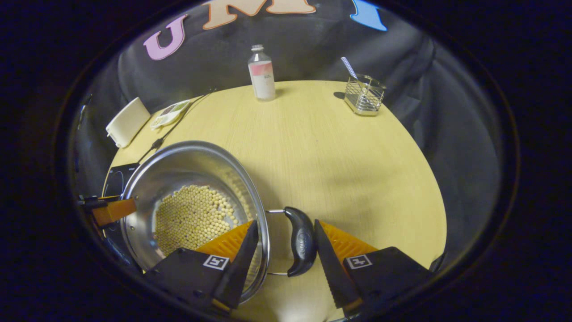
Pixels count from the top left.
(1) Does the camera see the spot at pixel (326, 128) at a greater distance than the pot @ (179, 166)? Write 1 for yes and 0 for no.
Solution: 1
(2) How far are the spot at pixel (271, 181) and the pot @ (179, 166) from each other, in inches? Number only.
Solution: 6.3
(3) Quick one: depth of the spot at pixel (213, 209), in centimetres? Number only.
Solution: 19.0
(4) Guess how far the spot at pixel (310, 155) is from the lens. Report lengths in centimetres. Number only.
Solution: 25.7
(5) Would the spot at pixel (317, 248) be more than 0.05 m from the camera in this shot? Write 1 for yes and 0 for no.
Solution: 1
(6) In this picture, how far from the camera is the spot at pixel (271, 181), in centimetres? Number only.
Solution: 23.2
